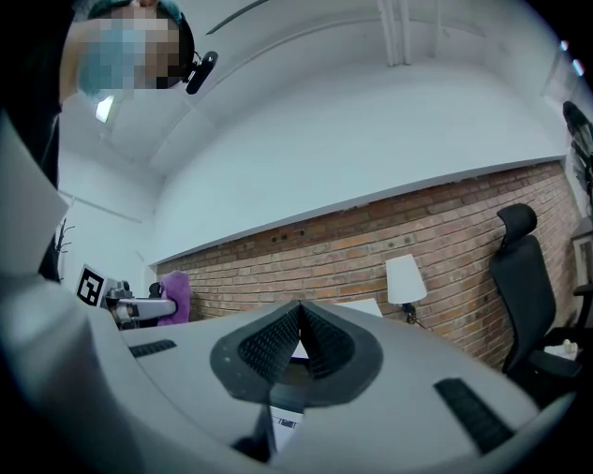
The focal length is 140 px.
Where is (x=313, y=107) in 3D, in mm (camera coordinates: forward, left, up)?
(857, -127, 1010)

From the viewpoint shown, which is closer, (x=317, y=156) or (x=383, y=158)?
(x=383, y=158)

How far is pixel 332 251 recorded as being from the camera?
28.91 inches

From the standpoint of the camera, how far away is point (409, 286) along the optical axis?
42.5 centimetres

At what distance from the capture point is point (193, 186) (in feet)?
4.297

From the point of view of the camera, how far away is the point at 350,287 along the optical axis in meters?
0.657

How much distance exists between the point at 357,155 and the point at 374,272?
60.2 cm

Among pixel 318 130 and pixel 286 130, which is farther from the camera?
pixel 286 130

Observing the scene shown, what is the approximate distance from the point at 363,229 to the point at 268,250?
22.94 inches

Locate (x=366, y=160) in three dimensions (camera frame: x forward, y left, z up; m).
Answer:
(0.610, -0.352, 0.382)

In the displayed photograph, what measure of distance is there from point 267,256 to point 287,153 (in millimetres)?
681

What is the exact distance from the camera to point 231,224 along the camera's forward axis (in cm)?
89.3

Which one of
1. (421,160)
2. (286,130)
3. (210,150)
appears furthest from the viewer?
(210,150)

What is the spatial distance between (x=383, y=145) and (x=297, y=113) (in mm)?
746

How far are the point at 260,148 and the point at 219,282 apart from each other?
3.594 ft

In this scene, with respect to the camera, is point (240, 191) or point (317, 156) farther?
point (240, 191)

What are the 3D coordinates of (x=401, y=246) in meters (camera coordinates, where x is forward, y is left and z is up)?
(0.595, -0.511, -0.052)

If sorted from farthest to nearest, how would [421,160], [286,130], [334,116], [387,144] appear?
[286,130], [334,116], [387,144], [421,160]

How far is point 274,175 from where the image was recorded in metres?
0.829

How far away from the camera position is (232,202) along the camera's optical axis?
93.8 centimetres

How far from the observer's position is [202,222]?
1061 millimetres

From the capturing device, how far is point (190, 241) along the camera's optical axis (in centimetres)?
109.4

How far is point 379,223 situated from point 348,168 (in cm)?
32.6
